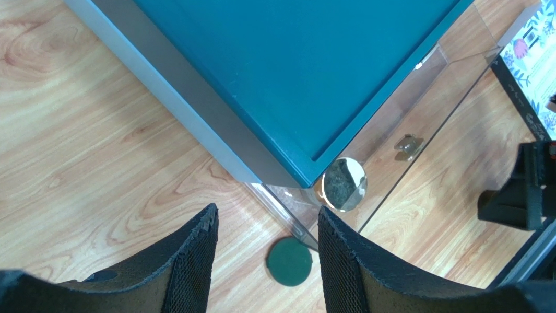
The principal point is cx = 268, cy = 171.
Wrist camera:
Input: Find x, y, z, in millimeters, such that the green disc is at the fingertip point plus (x, y, z) along the camera axes x right, y up, z forward.
Output: (22, -79, 224)
Input: How far is the teal lid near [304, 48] from the closed-fingertip point along each camera axis (x right, y up, z forward)? Report x, y, z in millimeters, measured from the fingertips.
Output: (23, 94, 59)
